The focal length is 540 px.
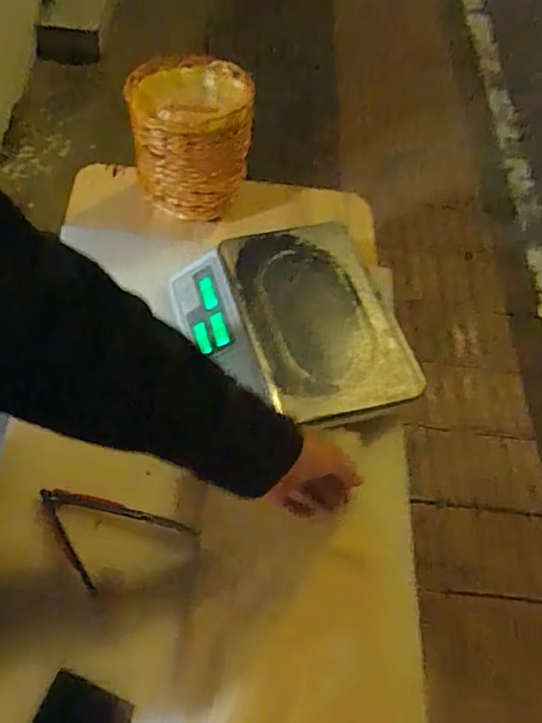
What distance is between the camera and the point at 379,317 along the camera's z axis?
844 millimetres

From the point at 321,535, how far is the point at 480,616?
1.16m

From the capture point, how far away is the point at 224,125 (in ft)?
2.74

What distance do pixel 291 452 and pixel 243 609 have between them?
0.28 meters

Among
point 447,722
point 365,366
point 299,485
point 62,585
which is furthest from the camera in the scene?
point 447,722

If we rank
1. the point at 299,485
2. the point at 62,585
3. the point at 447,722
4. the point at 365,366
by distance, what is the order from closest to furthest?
the point at 299,485
the point at 62,585
the point at 365,366
the point at 447,722

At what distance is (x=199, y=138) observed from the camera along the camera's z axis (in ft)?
2.70

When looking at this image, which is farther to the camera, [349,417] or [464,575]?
[464,575]

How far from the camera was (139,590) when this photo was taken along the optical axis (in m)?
0.69

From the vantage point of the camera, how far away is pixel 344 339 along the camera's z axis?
2.679ft

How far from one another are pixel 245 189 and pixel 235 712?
35.23 inches

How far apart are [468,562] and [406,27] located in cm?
140.9

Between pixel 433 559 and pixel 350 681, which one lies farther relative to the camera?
pixel 433 559

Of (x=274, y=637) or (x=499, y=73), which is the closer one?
(x=274, y=637)

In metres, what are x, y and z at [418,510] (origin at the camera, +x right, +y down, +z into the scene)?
(0.452, 0.466, 1.737)

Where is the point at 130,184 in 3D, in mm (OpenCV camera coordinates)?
(-282, -353, 1050)

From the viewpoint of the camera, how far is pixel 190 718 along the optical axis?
2.060 feet

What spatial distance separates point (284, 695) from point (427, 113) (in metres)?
1.08

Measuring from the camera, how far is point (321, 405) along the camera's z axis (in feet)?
2.50

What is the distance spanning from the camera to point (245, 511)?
28.32 inches

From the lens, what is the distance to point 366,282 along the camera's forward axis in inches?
34.33

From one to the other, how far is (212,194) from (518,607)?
4.766 ft

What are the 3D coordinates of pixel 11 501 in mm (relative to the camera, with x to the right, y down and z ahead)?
(-357, 193, 697)
